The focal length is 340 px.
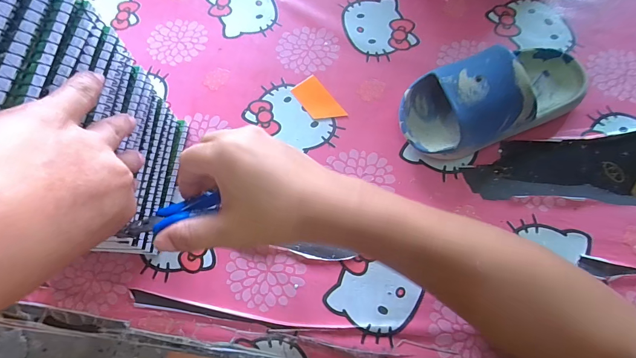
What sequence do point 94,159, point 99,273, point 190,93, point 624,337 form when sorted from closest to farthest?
1. point 94,159
2. point 624,337
3. point 99,273
4. point 190,93

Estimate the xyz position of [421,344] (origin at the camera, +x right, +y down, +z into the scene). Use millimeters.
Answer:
(80, 128, 262)

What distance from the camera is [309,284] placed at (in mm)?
283

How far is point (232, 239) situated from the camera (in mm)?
205

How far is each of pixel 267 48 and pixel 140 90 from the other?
0.514 feet

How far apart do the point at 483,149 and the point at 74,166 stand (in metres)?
0.311

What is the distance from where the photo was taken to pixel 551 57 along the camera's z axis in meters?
0.326

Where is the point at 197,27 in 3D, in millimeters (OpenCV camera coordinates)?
(-138, -173, 386)

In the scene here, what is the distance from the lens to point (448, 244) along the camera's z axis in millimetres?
194

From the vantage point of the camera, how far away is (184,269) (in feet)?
0.959

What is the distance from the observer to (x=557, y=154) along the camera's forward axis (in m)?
0.311

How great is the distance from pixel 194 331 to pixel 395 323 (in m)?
0.162

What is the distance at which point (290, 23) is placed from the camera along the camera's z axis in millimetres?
381

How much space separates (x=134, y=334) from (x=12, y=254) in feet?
0.641

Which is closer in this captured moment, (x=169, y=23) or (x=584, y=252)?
(x=584, y=252)

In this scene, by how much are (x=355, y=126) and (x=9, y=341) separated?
1.410 meters

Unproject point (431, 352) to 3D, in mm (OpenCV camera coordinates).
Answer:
(87, 133, 260)

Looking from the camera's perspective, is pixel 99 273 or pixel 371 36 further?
pixel 371 36

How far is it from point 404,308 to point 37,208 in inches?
9.69

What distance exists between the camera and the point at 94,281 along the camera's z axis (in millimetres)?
291

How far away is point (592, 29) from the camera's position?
0.355m

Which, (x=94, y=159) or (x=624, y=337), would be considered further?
(x=624, y=337)

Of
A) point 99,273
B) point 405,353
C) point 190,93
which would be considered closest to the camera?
point 405,353
